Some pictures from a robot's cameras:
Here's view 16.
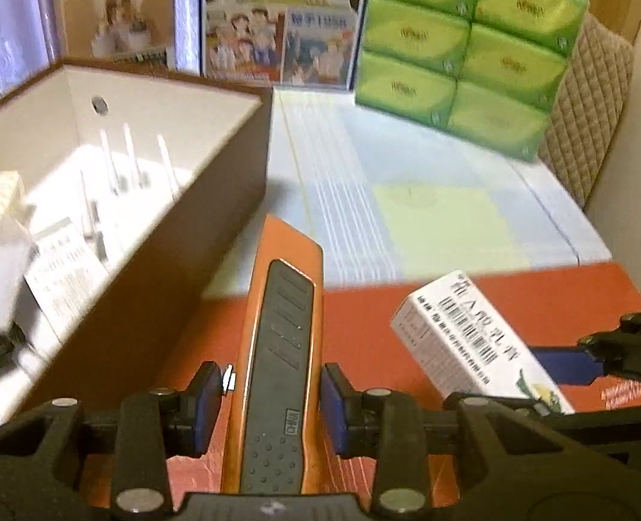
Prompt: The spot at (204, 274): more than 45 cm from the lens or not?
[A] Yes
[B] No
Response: [B] No

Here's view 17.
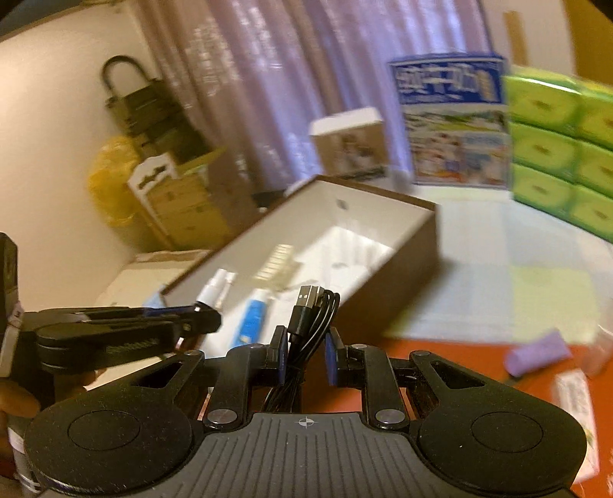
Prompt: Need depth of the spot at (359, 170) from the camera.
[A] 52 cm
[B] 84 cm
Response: [A] 52 cm

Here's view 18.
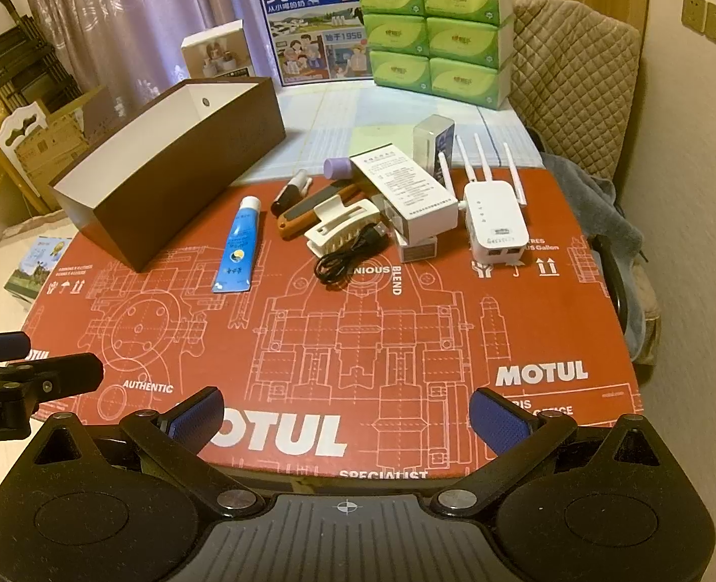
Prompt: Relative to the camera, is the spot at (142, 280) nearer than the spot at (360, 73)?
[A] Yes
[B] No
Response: [A] Yes

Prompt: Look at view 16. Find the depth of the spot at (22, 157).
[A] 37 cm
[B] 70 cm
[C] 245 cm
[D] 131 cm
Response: [A] 37 cm

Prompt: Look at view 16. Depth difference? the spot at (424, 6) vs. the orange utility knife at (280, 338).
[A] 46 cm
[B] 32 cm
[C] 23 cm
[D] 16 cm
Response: [B] 32 cm

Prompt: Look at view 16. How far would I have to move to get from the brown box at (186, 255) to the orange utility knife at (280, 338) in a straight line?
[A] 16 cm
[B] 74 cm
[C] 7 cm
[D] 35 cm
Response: [A] 16 cm

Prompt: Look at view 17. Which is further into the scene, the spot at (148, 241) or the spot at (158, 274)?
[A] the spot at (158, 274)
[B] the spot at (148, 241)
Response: [B] the spot at (148, 241)

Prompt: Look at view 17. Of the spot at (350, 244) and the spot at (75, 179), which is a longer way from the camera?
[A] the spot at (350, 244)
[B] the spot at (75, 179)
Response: [B] the spot at (75, 179)

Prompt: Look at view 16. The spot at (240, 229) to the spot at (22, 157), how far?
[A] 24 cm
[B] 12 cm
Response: [A] 24 cm

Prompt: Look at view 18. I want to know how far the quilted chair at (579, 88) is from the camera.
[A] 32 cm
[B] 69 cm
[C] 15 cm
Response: [B] 69 cm

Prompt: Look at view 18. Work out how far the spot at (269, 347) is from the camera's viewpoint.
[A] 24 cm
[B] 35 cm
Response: [B] 35 cm

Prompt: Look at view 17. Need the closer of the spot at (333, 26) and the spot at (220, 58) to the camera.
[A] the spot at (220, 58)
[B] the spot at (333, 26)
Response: [B] the spot at (333, 26)

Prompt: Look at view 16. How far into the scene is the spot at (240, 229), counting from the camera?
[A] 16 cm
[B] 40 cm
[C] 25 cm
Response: [B] 40 cm

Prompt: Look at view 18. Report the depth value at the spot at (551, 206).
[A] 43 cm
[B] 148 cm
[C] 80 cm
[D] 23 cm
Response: [A] 43 cm

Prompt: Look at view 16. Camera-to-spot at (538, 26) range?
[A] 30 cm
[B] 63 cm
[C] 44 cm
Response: [C] 44 cm

